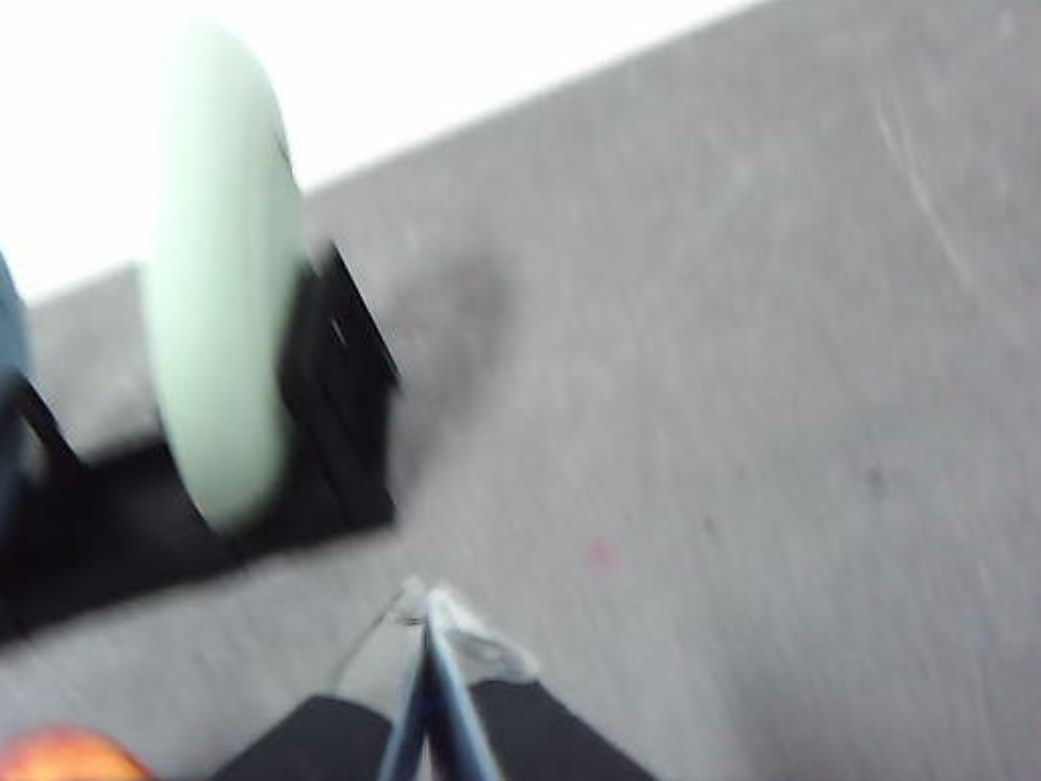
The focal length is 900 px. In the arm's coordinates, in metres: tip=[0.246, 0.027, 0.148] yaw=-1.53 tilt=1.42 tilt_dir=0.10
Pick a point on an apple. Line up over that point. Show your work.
Apple: pixel (43, 759)
Going straight down, the gripper lands: below the picture
Offset right in the picture ≈ -0.137 m
Offset up in the picture ≈ 0.067 m
Picture right, in the arm's axes = (cos(yaw), sin(yaw)) = (cos(-1.53), sin(-1.53)) = (0.041, -0.999)
Picture up, in the arm's axes = (-sin(yaw), cos(yaw)) = (0.999, 0.041)
Move = offset right × picture right + offset up × picture up = -0.137 × (0.041, -0.999) + 0.067 × (0.999, 0.041) = (0.061, 0.140) m
New position = tip + move = (0.246, 0.027) + (0.061, 0.140) = (0.307, 0.167) m
Distance to move = √(0.061² + 0.140²) = 0.153 m
Already lined up (within 0.02 m)? 0.153 ≥ 0.02, so no
